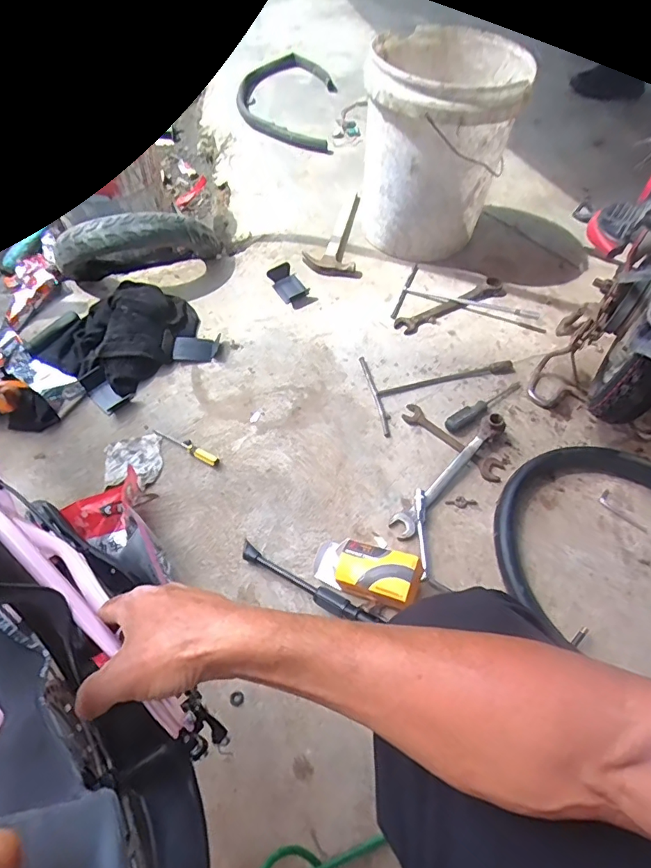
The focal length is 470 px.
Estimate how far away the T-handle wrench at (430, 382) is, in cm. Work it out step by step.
Edge pixels: (361, 367), (514, 371)
True size across the view ≈ 29.0 cm
Size in pixels = √((514 - 361)² + (371 - 367)²) = 153 px
Distance from the camera = focal length · true size / size in pixels = 470 · 29.0 / 153 = 89.1 cm
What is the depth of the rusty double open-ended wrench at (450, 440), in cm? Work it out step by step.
Edge pixels: (402, 418), (505, 430)
True size across the view ≈ 18.0 cm
Size in pixels = √((505 - 402)² + (430 - 418)²) = 104 px
Distance from the camera = focal length · true size / size in pixels = 470 · 18.0 / 104 = 81.3 cm
